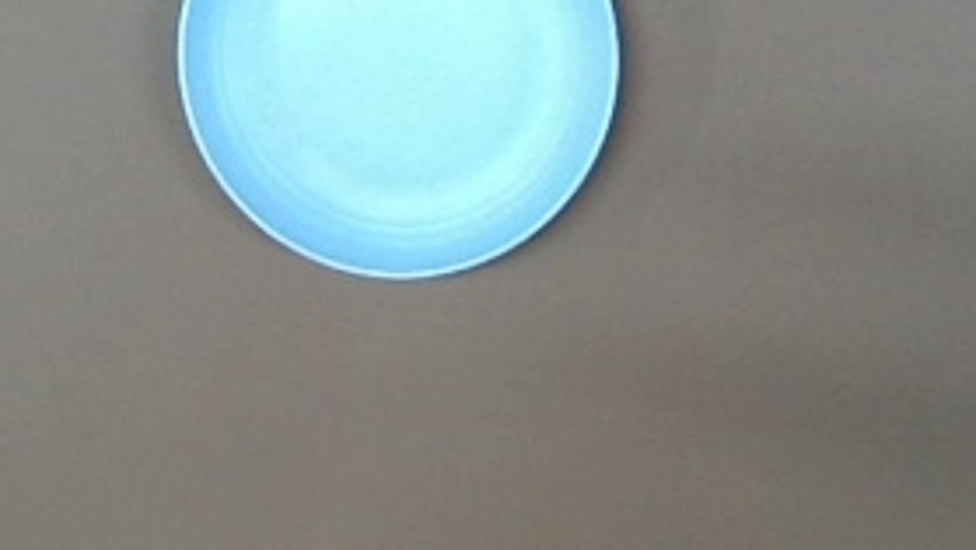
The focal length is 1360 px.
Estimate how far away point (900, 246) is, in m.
0.64
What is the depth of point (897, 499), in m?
0.67
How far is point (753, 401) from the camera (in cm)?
66.2
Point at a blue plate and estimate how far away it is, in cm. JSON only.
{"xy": [397, 36], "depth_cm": 63.1}
